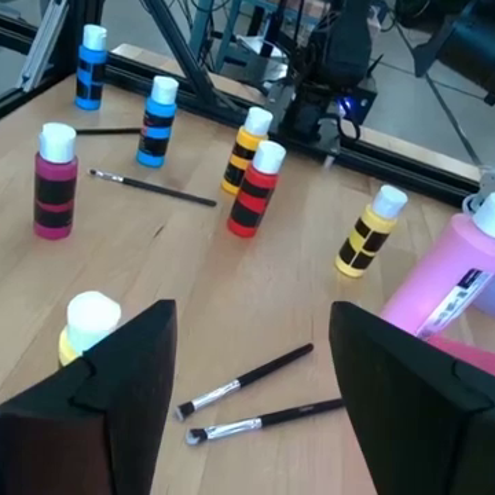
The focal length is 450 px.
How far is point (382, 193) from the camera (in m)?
0.419
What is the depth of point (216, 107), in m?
0.660
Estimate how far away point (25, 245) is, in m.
0.385
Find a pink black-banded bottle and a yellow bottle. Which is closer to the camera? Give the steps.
Pink black-banded bottle: at (55, 158), depth ≈ 35.0 cm
Yellow bottle: at (376, 222), depth ≈ 42.7 cm
Compare the depths: 35.0 < 42.7
Closer: pink black-banded bottle
